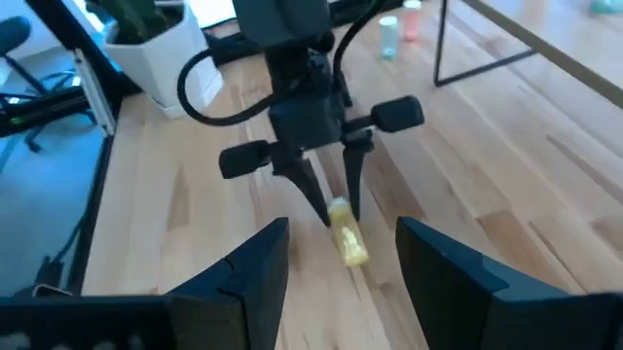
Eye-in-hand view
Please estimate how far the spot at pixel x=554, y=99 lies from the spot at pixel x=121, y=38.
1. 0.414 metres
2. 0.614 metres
2.
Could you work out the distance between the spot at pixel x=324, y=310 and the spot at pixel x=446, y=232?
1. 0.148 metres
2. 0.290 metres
1.
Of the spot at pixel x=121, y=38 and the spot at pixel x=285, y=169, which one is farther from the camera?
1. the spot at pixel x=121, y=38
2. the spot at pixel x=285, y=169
1.
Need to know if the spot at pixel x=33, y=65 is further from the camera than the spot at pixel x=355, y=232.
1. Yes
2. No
1.
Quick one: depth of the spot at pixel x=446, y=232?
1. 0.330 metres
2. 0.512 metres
1.
